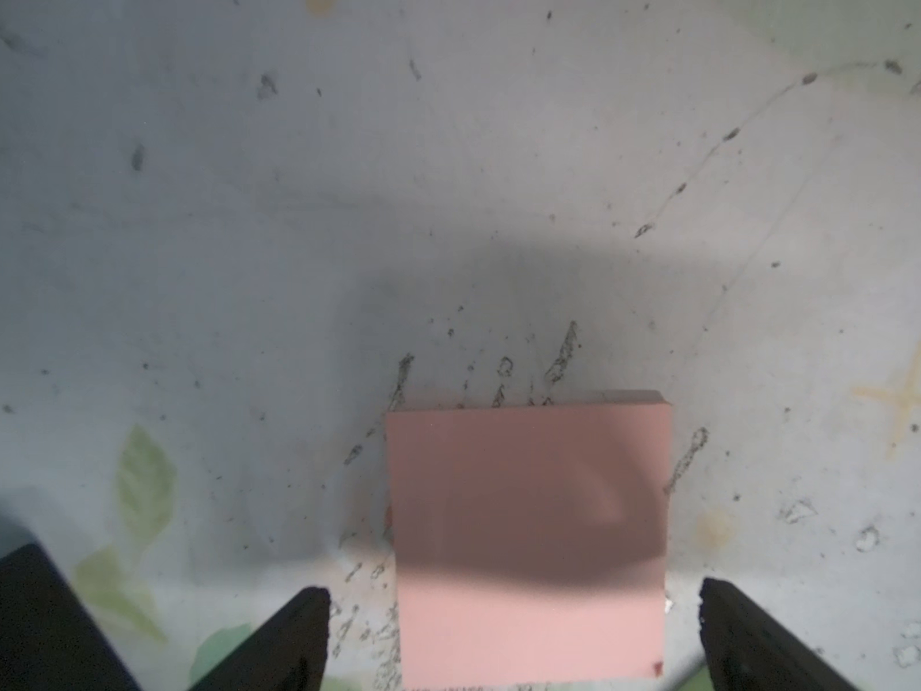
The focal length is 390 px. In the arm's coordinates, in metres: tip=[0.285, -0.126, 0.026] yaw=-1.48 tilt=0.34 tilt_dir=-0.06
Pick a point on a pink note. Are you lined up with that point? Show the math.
Pink note: pixel (532, 502)
Going straight down, the gripper lands at: (513, 576)
Gap right in the picture ≈ 0.005 m
Gap up in the picture ≈ 0.018 m
Picture right, in the arm's axes = (cos(yaw), sin(yaw)) = (cos(-1.48), sin(-1.48)) = (0.091, -0.996)
Picture up, in the arm's axes = (-sin(yaw), cos(yaw)) = (0.996, 0.091)
Move = gap right * picture right + gap up * picture up = 0.005 * (0.091, -0.996) + 0.018 * (0.996, 0.091) = (0.018, -0.003) m
Goal = tip + move = (0.285, -0.126) + (0.018, -0.003) = (0.303, -0.129) m
Distance to move = sqrt(0.018^2 + (-0.003)^2) = 0.018 m
Lined up (within 0.02 m)? 0.018 < 0.02, so yes
